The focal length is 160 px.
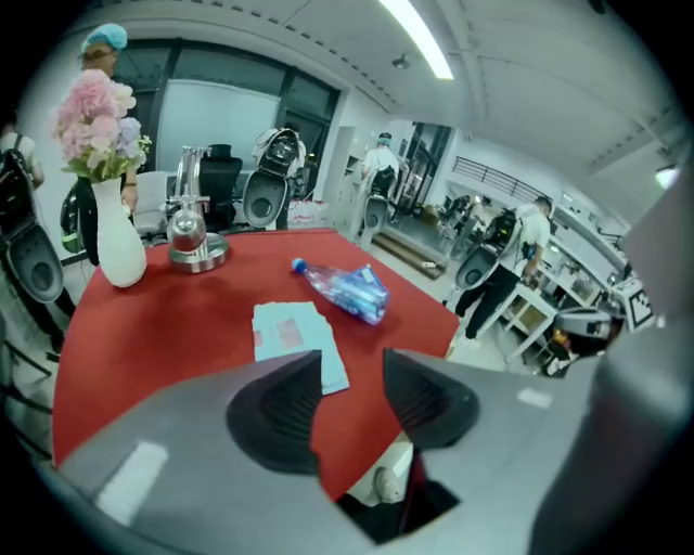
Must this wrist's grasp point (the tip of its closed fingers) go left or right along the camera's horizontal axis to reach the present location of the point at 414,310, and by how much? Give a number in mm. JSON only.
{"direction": "right", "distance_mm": 150}

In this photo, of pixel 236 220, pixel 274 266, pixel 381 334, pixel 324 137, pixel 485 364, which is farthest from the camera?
pixel 324 137

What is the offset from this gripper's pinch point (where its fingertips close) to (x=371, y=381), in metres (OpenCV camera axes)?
(0.023, 0.107, 0.099)

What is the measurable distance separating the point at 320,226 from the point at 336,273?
2757mm

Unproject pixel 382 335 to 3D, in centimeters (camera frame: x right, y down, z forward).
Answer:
(6.0, 12.2, 29.0)

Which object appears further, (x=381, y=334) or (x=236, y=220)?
(x=236, y=220)

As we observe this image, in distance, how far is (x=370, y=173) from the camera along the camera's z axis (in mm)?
1951

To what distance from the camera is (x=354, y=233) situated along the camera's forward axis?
2555 millimetres

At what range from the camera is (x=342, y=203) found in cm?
271.0

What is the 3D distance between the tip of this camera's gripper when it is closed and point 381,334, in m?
0.20

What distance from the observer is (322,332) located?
0.808 ft

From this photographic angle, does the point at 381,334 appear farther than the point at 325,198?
No

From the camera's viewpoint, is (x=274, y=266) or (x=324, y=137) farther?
(x=324, y=137)

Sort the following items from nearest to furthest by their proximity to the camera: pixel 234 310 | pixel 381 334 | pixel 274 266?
pixel 234 310
pixel 381 334
pixel 274 266

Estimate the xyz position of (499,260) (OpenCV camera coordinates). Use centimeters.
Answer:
(125.8, -8.3, 109.5)

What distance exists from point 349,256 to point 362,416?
439 mm

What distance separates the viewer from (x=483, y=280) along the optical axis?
3.912 ft

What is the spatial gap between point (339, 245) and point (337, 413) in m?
0.51

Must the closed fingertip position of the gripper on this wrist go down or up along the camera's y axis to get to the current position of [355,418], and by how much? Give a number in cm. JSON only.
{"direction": "down", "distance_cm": 13.0}

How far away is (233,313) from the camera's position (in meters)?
0.24

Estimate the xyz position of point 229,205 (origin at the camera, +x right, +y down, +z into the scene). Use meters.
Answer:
(-1.095, -0.591, 1.224)

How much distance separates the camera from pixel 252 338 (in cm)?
21.2

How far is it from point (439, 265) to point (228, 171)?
316.9cm

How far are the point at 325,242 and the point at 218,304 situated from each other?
0.41 meters

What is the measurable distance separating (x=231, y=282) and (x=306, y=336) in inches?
7.93

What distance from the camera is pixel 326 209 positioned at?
2.79 m

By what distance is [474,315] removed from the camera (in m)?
1.33
